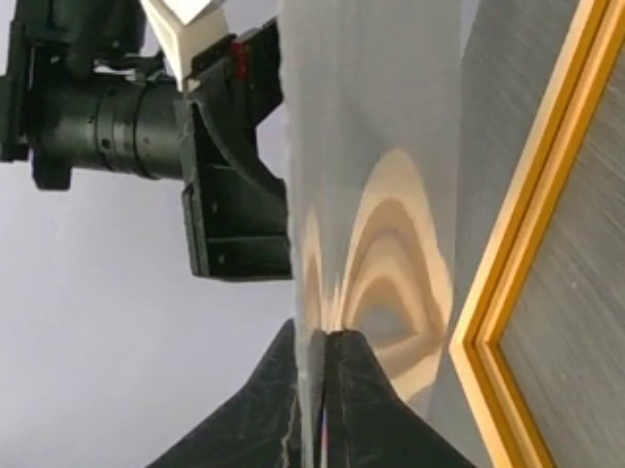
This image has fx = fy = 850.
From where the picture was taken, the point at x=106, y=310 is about 80.4 centimetres away.
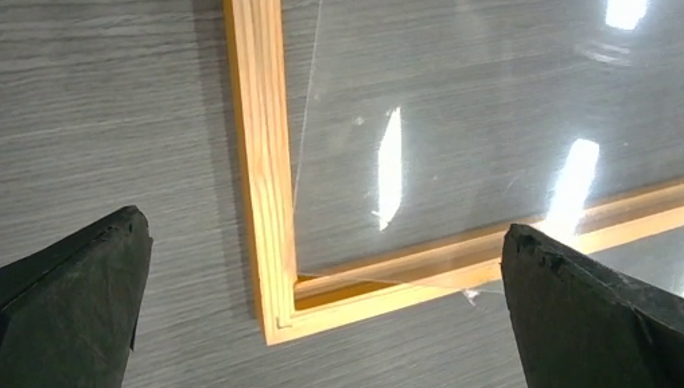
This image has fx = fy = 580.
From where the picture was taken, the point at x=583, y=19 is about 27.9 centimetres away.
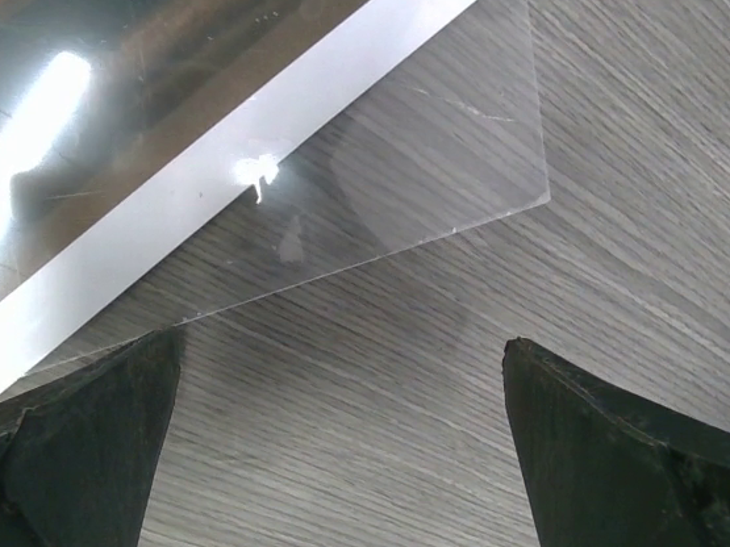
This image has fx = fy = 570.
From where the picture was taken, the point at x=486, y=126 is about 16.4 centimetres away.
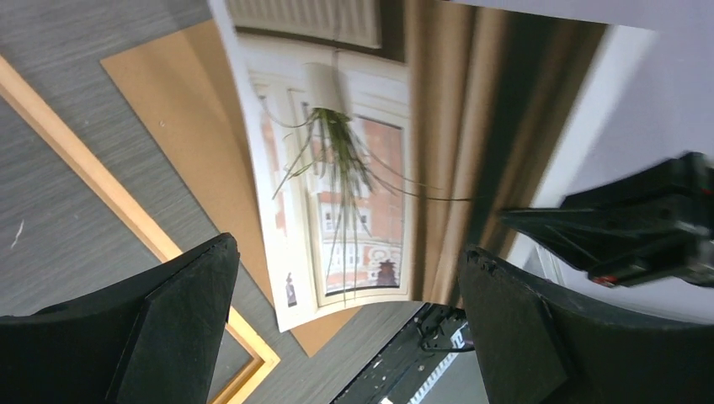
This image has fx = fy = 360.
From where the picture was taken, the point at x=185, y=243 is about 38.7 centimetres away.
